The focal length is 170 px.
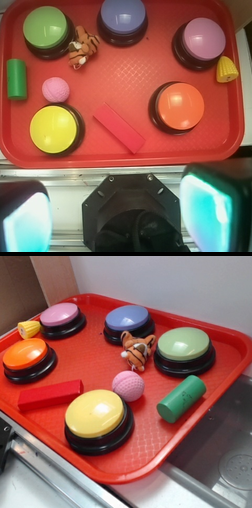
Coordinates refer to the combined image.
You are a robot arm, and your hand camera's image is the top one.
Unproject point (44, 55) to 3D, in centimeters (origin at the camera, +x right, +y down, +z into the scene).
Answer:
(-13.6, -11.8, 27.8)

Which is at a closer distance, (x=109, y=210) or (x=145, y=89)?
(x=109, y=210)

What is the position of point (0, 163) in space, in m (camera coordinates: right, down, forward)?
(-0.222, 0.066, 0.284)

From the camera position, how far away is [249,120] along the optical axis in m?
0.33

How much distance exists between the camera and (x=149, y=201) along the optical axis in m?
0.24

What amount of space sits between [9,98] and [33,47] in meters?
0.10

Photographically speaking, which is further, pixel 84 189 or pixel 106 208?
pixel 84 189

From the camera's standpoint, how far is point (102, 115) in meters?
0.29

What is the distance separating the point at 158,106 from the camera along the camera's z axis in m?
0.28

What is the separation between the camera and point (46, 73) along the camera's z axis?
29.3cm

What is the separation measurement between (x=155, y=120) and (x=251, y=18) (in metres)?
0.25

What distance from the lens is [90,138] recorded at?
0.962ft

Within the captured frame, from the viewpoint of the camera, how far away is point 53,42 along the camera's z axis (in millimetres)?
263

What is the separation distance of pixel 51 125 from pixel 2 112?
100 mm

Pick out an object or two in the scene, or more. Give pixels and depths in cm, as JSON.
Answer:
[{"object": "toy tiger", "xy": [83, 46], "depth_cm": 26.1}, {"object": "yellow button", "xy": [55, 129], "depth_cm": 25.0}, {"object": "green cylinder", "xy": [17, 79], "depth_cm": 26.3}, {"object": "pink ball", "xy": [55, 89], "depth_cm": 25.5}, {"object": "red tray", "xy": [9, 153], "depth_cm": 27.0}, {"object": "pink button", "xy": [204, 39], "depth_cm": 28.4}]

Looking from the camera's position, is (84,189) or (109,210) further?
(84,189)

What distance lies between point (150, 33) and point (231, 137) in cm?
23.7

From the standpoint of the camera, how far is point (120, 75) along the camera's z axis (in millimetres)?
301
